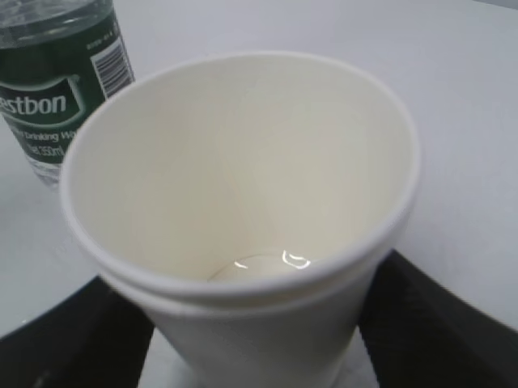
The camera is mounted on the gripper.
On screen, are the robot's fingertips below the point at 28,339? no
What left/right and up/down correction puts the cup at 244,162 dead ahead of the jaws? left by 0.4 cm, then up by 2.8 cm
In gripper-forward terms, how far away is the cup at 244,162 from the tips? roughly 1.3 cm
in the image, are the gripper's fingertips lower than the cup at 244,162 yes
